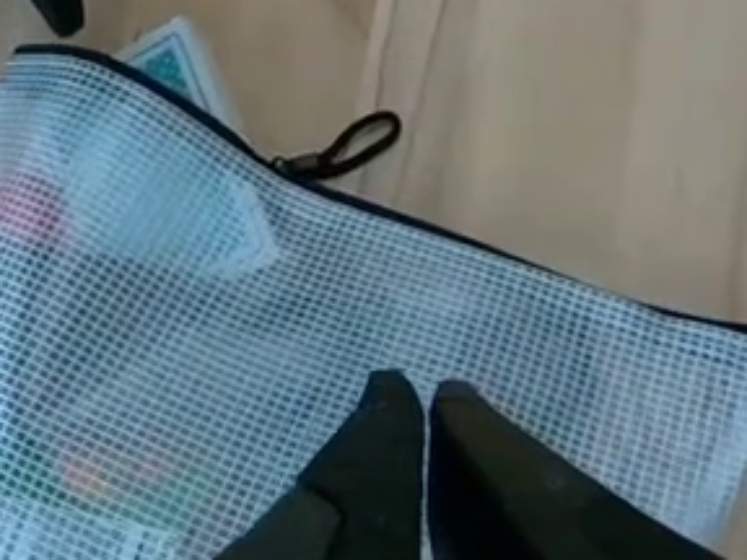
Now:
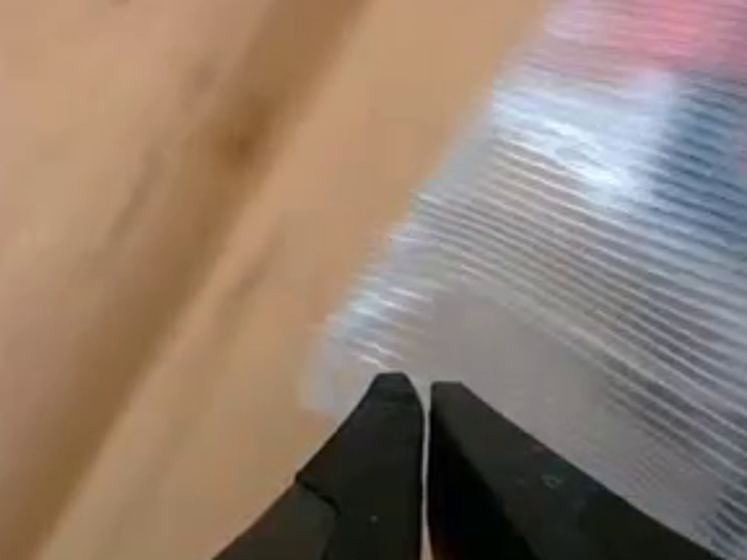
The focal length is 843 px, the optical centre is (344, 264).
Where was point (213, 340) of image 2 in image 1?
out of view
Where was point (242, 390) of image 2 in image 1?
out of view
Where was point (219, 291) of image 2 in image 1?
out of view
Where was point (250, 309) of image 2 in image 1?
out of view
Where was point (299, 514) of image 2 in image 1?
on the gripper
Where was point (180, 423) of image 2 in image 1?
out of view
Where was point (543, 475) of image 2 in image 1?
on the gripper
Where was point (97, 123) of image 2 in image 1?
out of view
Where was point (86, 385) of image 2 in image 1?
out of view
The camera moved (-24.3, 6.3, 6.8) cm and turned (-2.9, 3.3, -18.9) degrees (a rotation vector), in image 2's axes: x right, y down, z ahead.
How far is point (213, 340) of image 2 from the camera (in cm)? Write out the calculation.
In image 1: out of view, so can't triangulate
Depth ≈ 19.6 cm
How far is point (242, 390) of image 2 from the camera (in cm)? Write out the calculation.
In image 1: out of view, so can't triangulate
Depth ≈ 19.4 cm
